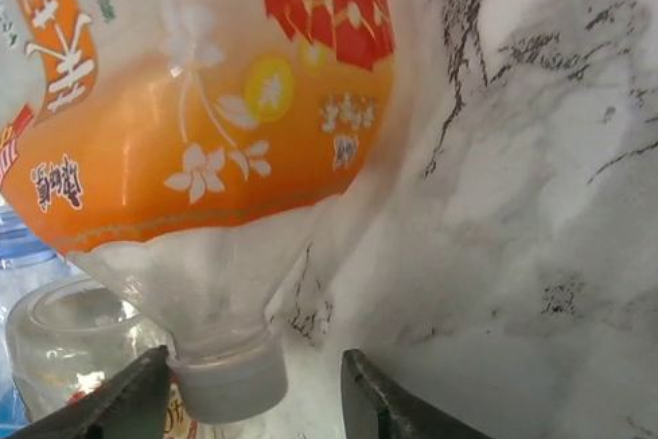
hmm, the blue-capped bottle at (22, 264)... left of my hand or right? Reply in plain English.
=> Going by the photo, left.
How far forward, along the gripper's axis, is the blue-capped bottle at (22, 264) from the tips of the jaws? Reply in plain English.
=> Close to 0.072 metres.
